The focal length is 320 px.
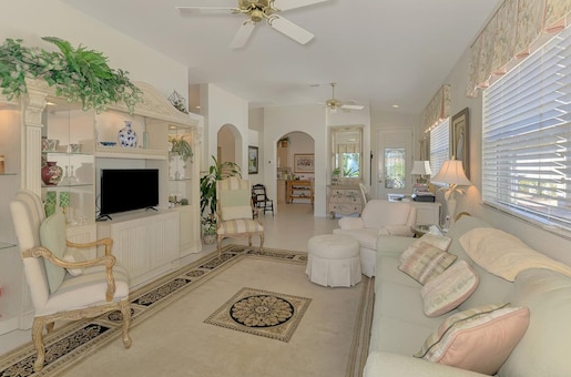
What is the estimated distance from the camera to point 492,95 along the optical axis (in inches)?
116

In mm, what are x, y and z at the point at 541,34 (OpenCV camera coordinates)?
(1440, -867, 1791)

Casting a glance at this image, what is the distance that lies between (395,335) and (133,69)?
401 cm

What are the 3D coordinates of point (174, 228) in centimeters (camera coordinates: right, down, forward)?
(-146, 52, 420)

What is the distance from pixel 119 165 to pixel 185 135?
110 cm

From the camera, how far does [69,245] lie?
2711 millimetres

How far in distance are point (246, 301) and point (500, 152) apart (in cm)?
266

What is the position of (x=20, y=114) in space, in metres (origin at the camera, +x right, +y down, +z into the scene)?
(-2.15, -0.60, 2.53)

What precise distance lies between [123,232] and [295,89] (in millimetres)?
4250

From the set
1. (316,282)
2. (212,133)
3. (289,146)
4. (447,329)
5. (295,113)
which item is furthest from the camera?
(289,146)

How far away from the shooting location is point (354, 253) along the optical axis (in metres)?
3.60

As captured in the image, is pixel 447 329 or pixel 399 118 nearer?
pixel 447 329

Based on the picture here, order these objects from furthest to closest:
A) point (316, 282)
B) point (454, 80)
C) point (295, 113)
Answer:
point (295, 113) > point (454, 80) > point (316, 282)

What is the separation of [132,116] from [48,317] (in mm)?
2506

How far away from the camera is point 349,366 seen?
2208 millimetres

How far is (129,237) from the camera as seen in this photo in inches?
137

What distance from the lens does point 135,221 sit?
356 cm

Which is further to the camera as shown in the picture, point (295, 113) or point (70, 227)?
point (295, 113)

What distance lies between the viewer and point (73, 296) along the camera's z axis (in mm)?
2233

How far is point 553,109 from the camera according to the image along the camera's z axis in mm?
1885

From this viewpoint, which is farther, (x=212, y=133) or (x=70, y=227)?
(x=212, y=133)

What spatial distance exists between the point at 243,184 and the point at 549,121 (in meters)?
4.05

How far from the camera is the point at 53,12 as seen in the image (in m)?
2.99
